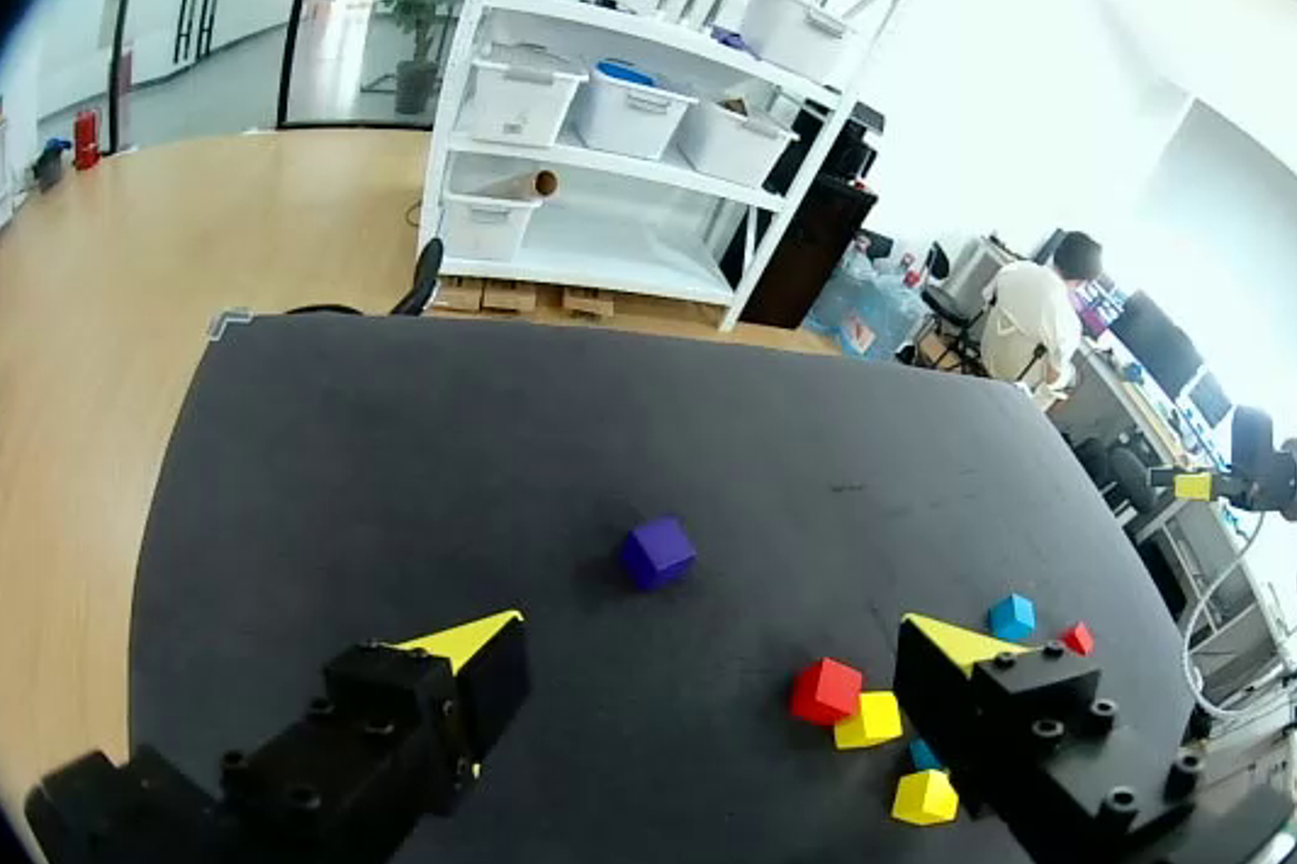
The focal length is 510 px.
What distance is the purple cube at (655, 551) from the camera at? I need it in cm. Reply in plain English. Measured from the camera, the purple cube at (655, 551) is 28.7 centimetres away.
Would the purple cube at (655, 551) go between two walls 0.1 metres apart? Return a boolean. true
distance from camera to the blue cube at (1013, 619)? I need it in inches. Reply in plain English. In this image, the depth of the blue cube at (1013, 619) is roughly 14.7 inches.
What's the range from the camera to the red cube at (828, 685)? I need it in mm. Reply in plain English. Along the camera's viewing axis, the red cube at (828, 685) is 269 millimetres out.
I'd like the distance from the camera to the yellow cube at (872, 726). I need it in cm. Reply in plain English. The camera sees the yellow cube at (872, 726) at a depth of 25.8 centimetres.
